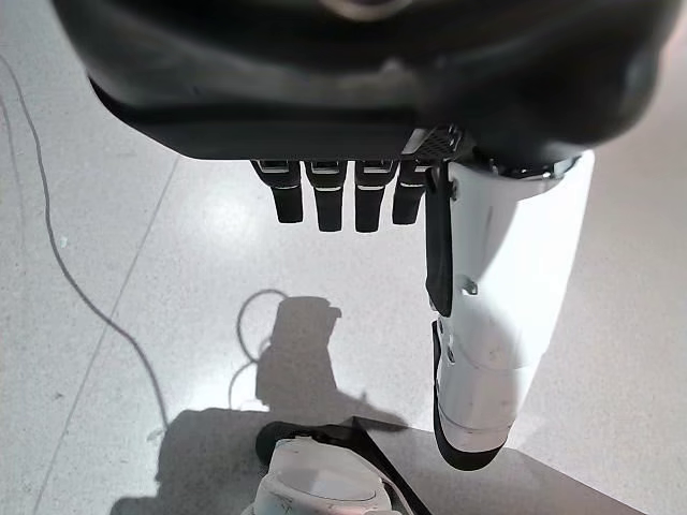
* **pixel column 69, row 275 z distance from camera:** 53.6 cm
* **pixel column 130, row 218 to pixel column 412, row 414 straight line:** 56.7 cm
* **less depth (pixel column 48, row 364 vs pixel column 553, row 435):** pixel column 48, row 364
* **pixel column 297, row 394 ↔ pixel column 569, row 450 distance:** 45.9 cm
* **pixel column 412, row 414 z distance from camera:** 55.5 cm
* **pixel column 569, row 450 depth:** 57.8 cm
* **pixel column 130, row 218 z-depth:** 58.8 cm
